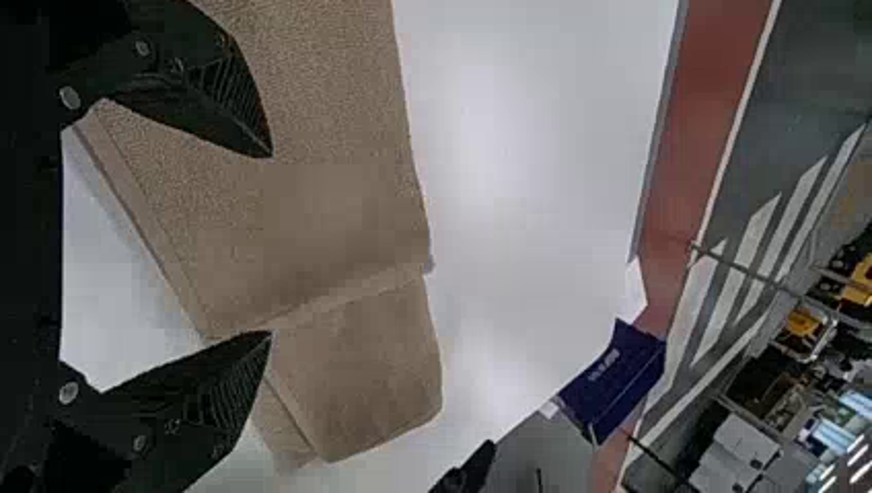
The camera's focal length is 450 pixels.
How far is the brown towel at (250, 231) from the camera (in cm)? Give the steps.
Real size ≈ 18.0 cm
Edges: (151, 248), (422, 203)
Size in the image = √((422 − 151)² + (248 − 203)²) = 275 px
Depth = focal length × real size / size in the image = 450 × 18.0 / 275 = 29.5 cm
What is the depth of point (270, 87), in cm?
24.4
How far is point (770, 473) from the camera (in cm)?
684.0
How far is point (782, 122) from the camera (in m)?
3.121
